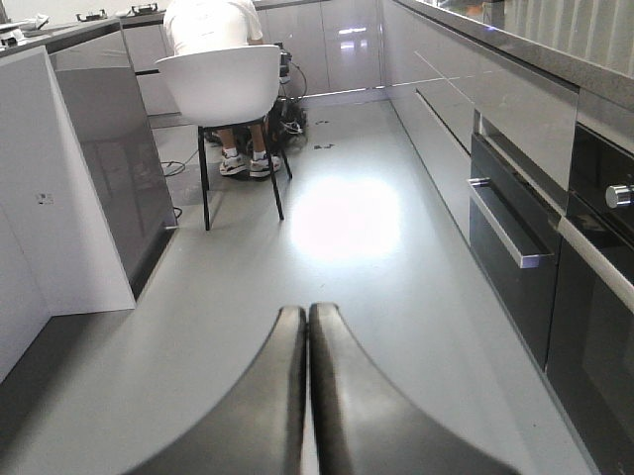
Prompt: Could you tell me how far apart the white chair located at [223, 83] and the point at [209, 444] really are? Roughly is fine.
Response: approximately 7 feet

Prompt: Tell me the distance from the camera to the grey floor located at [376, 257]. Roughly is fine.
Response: approximately 6 feet

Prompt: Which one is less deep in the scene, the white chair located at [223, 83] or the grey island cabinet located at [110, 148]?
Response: the grey island cabinet

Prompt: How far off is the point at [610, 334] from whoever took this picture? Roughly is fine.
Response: approximately 3 feet

